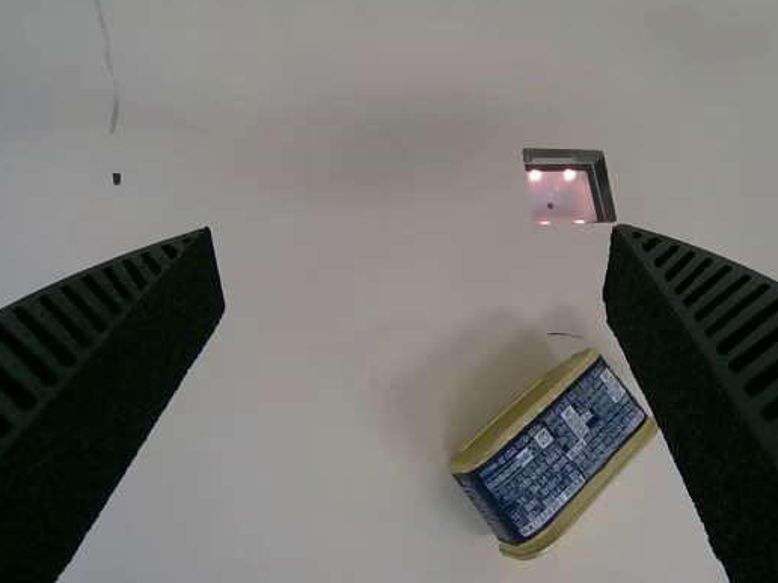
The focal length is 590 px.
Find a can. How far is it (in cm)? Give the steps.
Position in the image: (549, 452)
Edge pixels: (484, 516), (626, 391)
Size in the image = √((626 − 484)² + (516 − 391)²) = 189 px
Actual size ≈ 9.3 cm
Depth = focal length × actual size / size in the image = 590 × 9.3 / 189 = 29.0 cm
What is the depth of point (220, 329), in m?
0.290
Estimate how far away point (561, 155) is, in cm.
39.1
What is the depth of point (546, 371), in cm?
34.3
